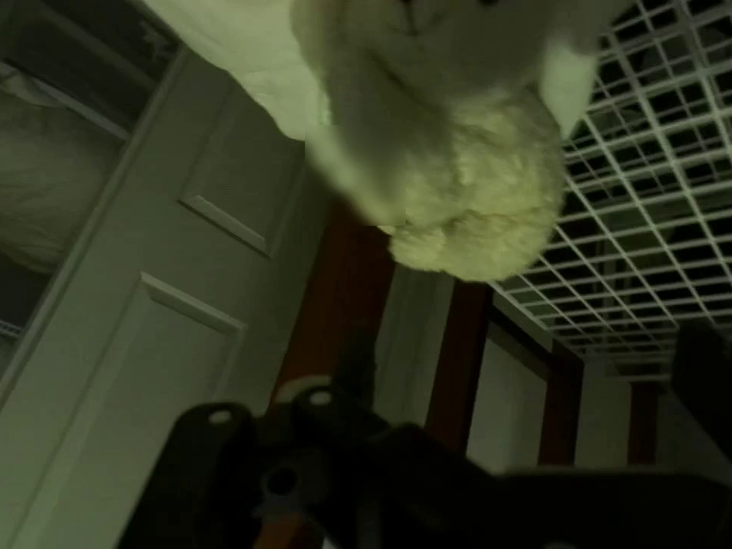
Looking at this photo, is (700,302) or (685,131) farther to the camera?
(700,302)

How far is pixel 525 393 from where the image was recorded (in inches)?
41.87

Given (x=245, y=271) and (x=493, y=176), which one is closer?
(x=493, y=176)

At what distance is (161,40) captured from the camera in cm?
166.7

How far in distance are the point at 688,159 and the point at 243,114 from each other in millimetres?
1365

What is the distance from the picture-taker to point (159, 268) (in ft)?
4.263

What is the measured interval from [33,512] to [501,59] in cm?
120.8

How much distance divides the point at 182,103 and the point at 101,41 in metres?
0.375

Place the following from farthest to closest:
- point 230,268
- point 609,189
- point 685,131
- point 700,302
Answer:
point 230,268 → point 700,302 → point 609,189 → point 685,131

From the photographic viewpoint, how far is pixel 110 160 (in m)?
1.516

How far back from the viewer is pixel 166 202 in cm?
133.0

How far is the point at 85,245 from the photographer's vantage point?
1203mm

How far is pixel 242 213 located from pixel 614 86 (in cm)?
128.1

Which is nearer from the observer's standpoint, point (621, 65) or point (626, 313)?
point (621, 65)

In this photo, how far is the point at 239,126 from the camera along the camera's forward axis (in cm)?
148.7

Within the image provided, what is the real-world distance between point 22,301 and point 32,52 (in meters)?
0.612

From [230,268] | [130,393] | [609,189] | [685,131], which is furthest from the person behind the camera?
[230,268]

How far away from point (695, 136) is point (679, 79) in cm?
3.9

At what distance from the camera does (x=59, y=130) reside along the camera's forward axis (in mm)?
1454

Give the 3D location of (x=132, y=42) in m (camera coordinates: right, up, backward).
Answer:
(-0.641, 0.642, -1.612)

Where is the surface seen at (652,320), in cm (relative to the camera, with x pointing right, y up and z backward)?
(23.2, -3.7, -43.4)

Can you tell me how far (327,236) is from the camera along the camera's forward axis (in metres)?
0.581

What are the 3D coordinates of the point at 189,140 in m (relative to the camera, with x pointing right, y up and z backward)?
(-0.420, 0.321, -1.388)
